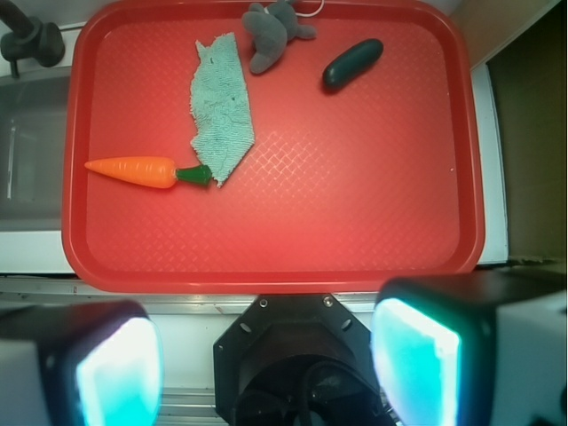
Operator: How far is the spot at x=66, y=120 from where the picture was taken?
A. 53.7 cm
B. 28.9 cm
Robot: B
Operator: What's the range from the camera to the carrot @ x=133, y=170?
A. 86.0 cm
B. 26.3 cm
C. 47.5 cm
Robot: B
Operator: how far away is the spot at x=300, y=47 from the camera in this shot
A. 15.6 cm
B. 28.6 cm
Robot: B
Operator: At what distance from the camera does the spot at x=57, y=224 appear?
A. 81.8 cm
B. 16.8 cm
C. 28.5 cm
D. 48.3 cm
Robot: C
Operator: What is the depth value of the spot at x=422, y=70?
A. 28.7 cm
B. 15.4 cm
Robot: A
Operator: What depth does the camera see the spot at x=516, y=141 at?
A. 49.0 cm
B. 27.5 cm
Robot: B
